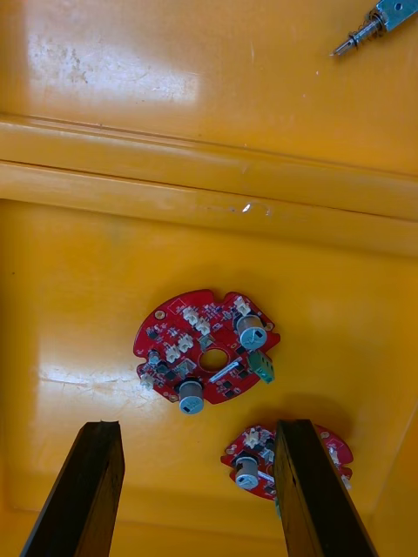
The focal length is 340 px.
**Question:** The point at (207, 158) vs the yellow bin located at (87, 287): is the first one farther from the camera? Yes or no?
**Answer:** No

